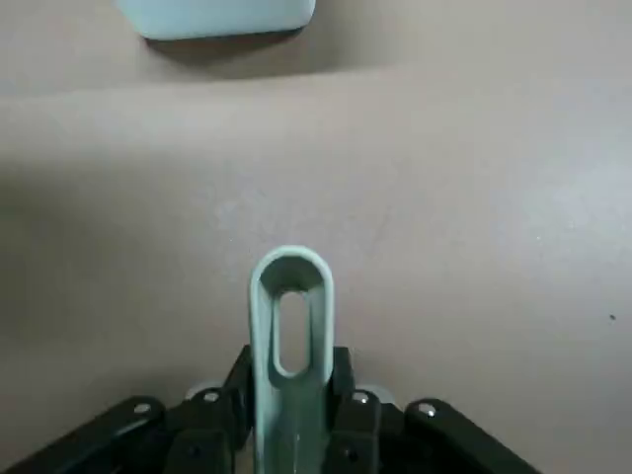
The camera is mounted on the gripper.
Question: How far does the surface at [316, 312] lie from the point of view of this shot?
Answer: 0.139 metres.

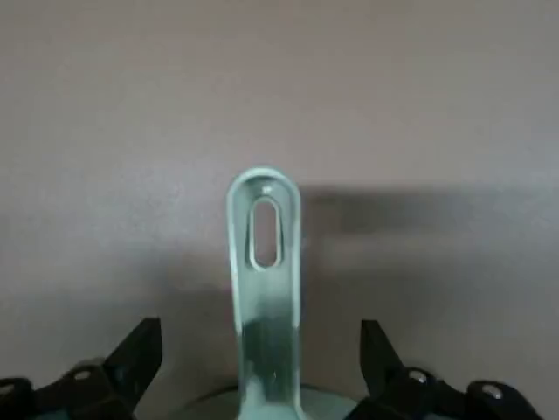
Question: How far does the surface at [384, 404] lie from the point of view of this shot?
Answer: 0.079 metres.

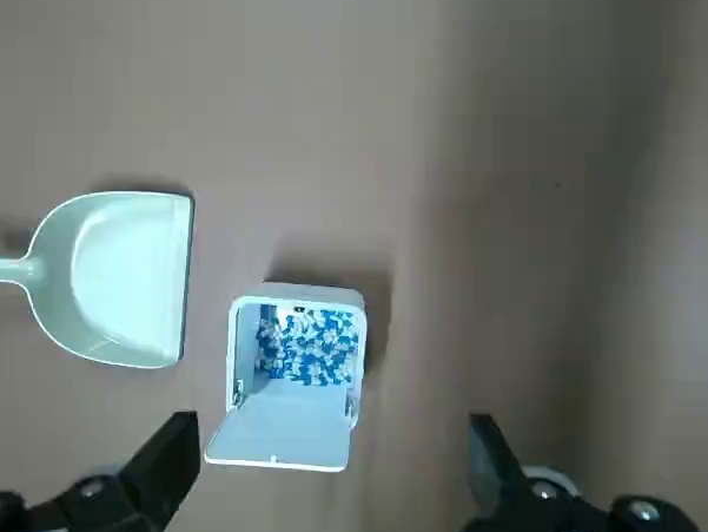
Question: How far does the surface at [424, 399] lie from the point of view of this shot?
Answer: 0.630 metres.

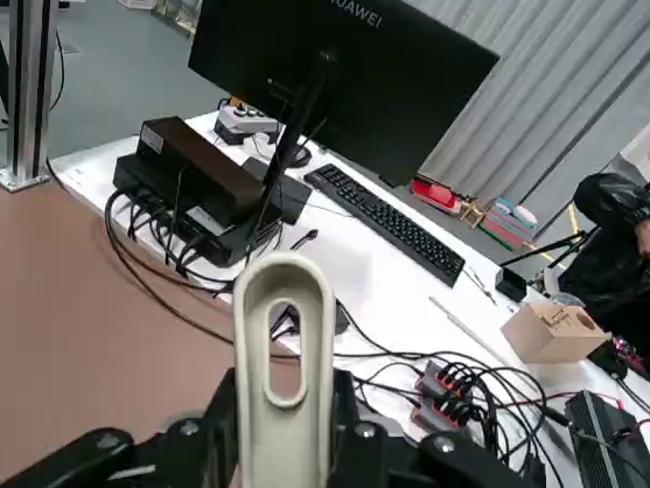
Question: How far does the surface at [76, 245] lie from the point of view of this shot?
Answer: 0.664 metres.

